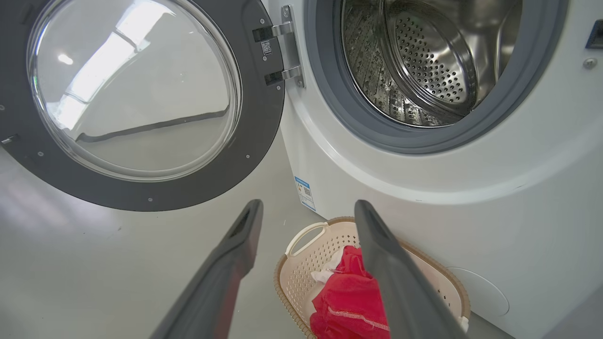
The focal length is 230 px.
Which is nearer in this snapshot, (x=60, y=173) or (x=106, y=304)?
(x=60, y=173)

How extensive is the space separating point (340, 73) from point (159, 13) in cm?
32.6

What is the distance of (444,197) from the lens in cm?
35.9

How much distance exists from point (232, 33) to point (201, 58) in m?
0.069

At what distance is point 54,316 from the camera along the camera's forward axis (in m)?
0.639

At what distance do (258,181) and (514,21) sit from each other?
0.922 meters

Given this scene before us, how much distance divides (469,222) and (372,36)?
58.7cm

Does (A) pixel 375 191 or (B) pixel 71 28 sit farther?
(A) pixel 375 191

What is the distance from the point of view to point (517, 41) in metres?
0.216

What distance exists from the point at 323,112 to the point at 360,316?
402 mm

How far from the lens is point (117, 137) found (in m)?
0.384

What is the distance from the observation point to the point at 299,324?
37.1cm

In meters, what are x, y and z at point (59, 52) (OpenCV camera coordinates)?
(-0.337, -0.190, 0.299)

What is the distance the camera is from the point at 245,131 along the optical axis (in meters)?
0.478

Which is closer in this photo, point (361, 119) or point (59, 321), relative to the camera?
point (361, 119)

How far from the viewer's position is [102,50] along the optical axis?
1.049 feet

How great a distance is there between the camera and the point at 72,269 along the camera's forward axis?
2.602 ft

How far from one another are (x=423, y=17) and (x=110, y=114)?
74.9cm

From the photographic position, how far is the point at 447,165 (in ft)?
1.130

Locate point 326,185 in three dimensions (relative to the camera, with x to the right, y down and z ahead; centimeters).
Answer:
(6.6, -0.6, 59.9)

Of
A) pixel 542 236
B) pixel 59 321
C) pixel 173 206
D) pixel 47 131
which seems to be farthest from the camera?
pixel 59 321

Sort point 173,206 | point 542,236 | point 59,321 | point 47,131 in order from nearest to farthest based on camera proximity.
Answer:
1. point 542,236
2. point 47,131
3. point 173,206
4. point 59,321

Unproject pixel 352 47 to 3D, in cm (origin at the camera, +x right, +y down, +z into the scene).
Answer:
(13.6, -37.2, 60.0)
